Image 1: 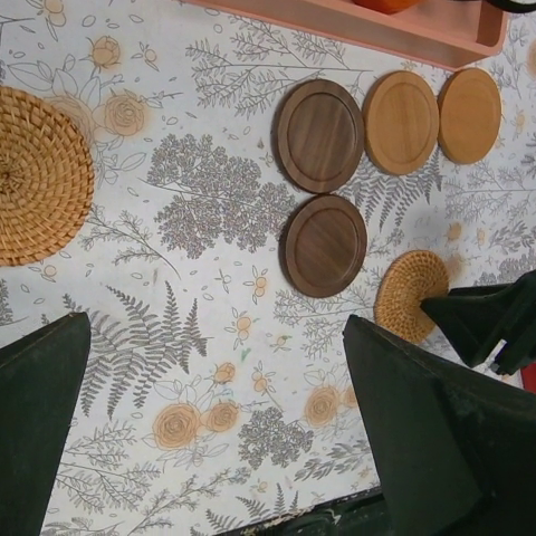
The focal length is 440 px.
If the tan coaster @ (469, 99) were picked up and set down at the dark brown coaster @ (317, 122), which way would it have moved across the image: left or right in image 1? left
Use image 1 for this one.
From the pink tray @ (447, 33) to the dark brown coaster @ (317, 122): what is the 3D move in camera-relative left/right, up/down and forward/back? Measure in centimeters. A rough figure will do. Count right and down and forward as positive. [-12, 9, -3]
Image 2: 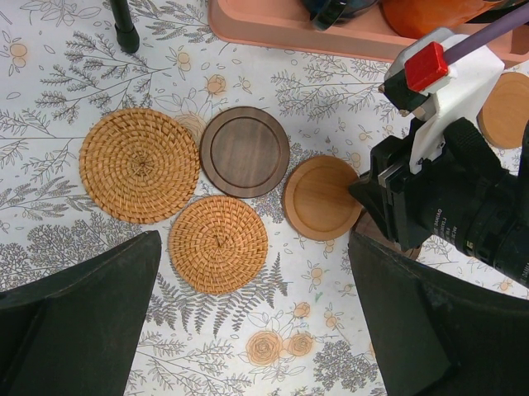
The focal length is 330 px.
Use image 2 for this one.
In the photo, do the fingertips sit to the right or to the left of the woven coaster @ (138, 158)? right
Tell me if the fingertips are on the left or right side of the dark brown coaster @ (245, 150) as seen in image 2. right
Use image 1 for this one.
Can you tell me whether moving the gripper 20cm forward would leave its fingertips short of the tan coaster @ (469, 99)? yes
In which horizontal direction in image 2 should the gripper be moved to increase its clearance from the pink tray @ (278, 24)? left
